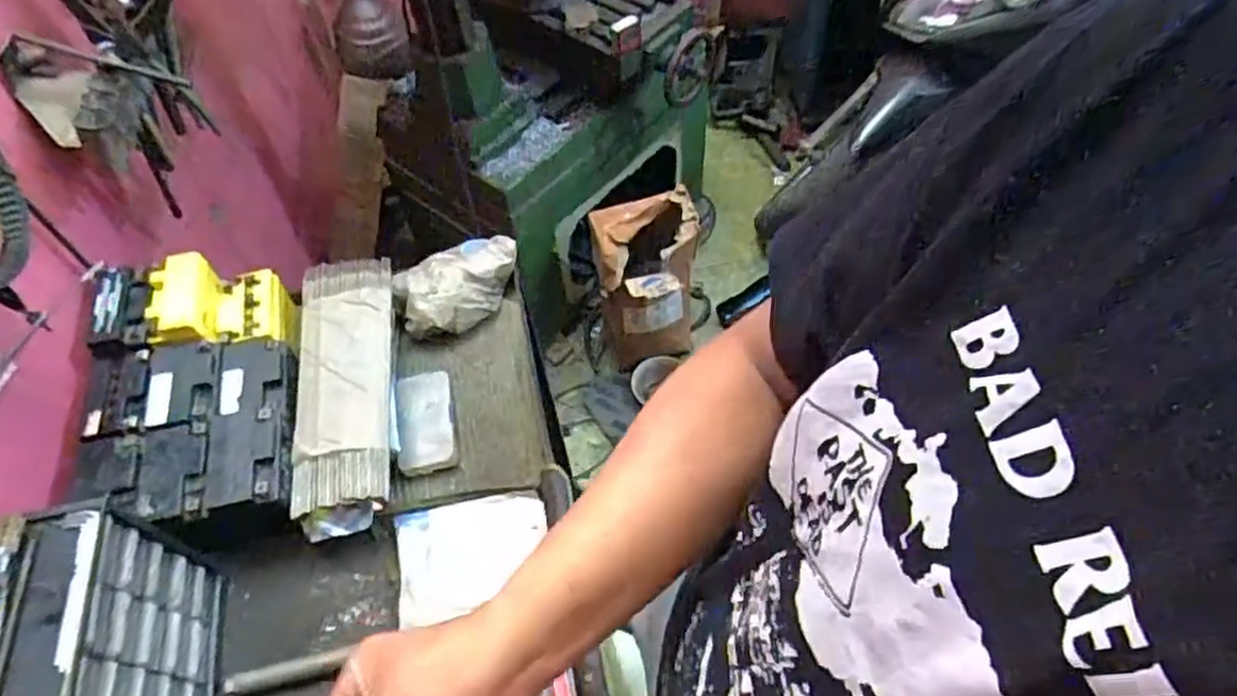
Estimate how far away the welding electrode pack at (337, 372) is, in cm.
84.4
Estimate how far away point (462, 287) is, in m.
0.93
